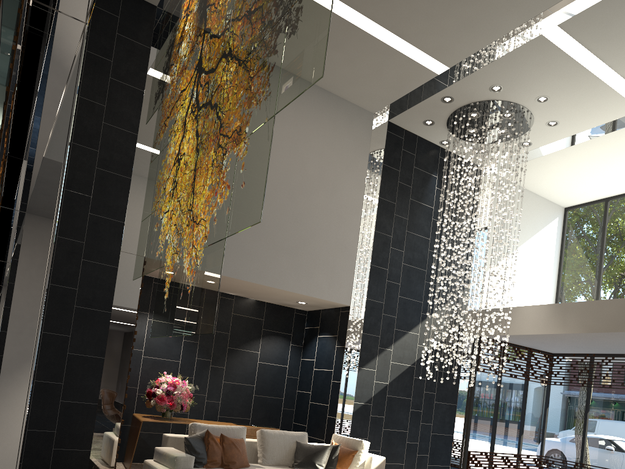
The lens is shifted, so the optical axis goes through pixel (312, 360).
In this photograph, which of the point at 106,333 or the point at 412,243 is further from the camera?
the point at 412,243

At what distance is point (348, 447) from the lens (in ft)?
22.1

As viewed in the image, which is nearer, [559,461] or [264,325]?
[264,325]

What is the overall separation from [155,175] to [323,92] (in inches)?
167

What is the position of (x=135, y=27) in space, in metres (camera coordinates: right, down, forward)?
(-2.18, -4.10, 6.47)

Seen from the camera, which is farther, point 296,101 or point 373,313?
point 373,313

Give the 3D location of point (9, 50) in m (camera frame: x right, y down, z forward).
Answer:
(-1.18, -1.21, 2.05)

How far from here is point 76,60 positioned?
2174 millimetres

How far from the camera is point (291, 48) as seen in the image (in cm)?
265

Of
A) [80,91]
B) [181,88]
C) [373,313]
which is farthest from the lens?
[373,313]

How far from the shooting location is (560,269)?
11105 mm

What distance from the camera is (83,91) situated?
20.3ft

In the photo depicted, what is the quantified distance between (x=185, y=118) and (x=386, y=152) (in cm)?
518

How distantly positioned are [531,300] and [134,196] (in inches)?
310

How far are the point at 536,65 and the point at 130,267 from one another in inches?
229

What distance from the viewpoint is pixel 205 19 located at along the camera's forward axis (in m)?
4.07

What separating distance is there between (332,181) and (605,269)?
19.5ft

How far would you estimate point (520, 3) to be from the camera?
19.1 ft

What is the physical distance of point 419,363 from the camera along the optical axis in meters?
9.09

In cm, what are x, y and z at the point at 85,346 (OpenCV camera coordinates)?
(-269, -17, 624)

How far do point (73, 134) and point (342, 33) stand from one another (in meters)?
3.55

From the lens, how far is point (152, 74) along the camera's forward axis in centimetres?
659

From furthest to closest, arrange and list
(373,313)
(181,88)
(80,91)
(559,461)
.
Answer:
(559,461) → (373,313) → (80,91) → (181,88)
